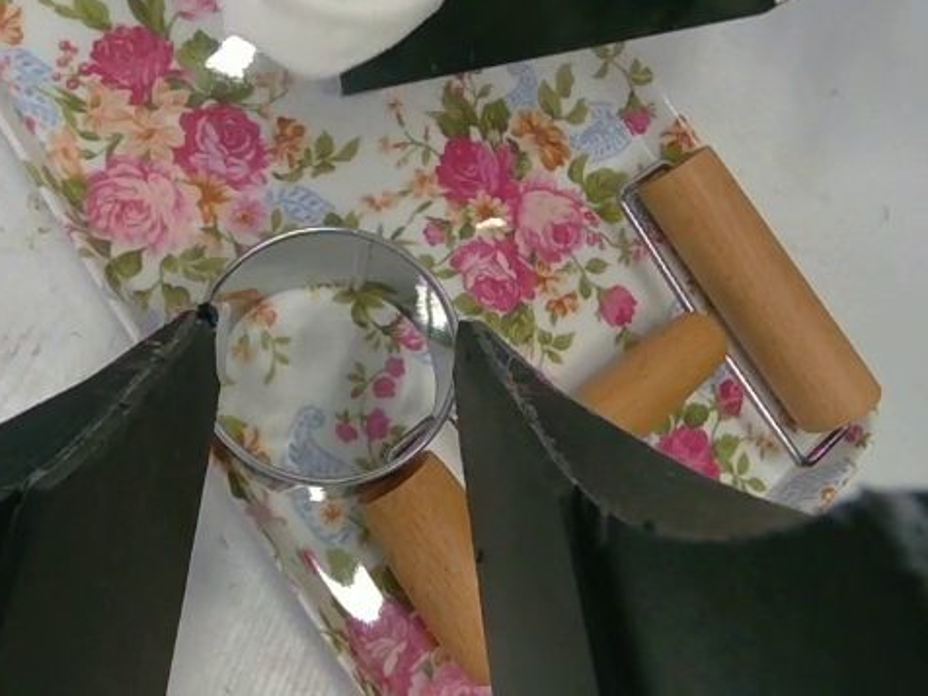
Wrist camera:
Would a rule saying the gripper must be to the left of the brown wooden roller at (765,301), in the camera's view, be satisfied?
yes
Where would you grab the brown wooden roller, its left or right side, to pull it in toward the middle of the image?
left
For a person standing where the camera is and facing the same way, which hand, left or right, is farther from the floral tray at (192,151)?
right
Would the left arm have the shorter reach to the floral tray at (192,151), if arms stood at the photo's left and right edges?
yes
